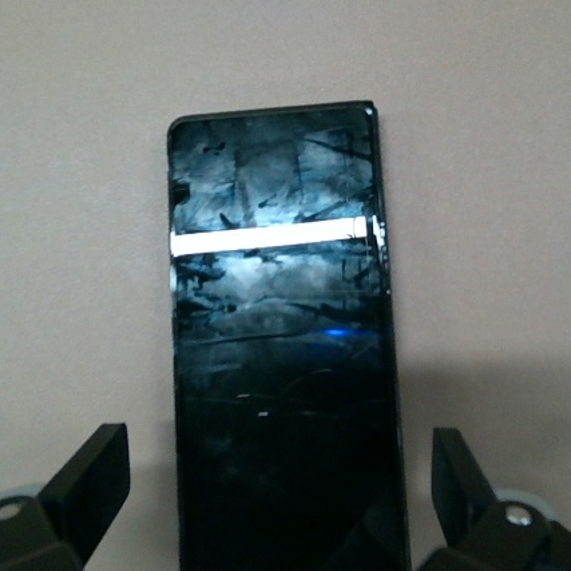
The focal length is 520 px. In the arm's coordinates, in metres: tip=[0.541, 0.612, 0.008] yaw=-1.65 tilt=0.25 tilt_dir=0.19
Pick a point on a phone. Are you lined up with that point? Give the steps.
Phone: pixel (282, 344)
Going straight down, the gripper lands at: (284, 440)
Offset right in the picture ≈ 0.000 m
Offset up in the picture ≈ 0.030 m
Picture right, in the arm's axes = (cos(yaw), sin(yaw)) = (cos(-1.65), sin(-1.65)) = (-0.079, -0.997)
Picture up, in the arm's axes = (-sin(yaw), cos(yaw)) = (0.997, -0.079)
Move = offset right × picture right + offset up × picture up = 0.000 × (-0.079, -0.997) + 0.030 × (0.997, -0.079) = (0.030, -0.002) m
New position = tip + move = (0.541, 0.612) + (0.030, -0.002) = (0.571, 0.610) m
Length of the move = √(0.030² + (-0.002)²) = 0.030 m
Lined up (within 0.02 m)? 0.030 ≥ 0.02, so no
